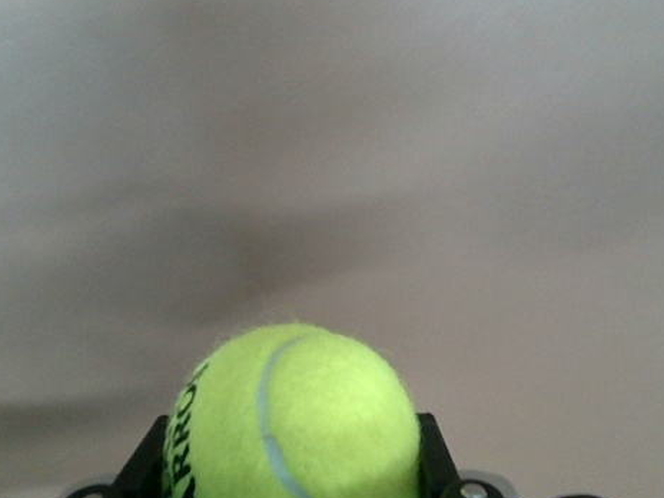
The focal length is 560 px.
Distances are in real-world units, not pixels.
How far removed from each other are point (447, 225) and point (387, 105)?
6.7 centimetres

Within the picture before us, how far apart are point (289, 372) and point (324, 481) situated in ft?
0.08

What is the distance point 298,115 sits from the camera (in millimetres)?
250

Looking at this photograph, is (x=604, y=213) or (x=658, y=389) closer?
(x=604, y=213)

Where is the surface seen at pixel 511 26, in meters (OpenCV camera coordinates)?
(0.075, -0.093, 0.227)

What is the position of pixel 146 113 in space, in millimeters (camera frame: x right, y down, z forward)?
(-85, -62, 253)

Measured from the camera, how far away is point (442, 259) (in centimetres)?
28.2

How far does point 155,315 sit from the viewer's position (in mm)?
307

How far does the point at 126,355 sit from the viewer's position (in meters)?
0.32

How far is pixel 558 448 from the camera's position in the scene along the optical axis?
340mm

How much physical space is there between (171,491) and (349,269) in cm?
17.7

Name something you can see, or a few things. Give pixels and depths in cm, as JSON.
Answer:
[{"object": "tennis ball", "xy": [296, 451], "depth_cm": 11.3}]

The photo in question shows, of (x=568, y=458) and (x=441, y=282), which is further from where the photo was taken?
(x=568, y=458)

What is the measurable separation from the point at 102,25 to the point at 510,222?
0.21 meters

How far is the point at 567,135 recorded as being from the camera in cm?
24.8

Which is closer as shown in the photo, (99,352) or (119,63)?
(119,63)

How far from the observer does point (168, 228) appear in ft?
0.92

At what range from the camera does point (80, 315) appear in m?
0.31
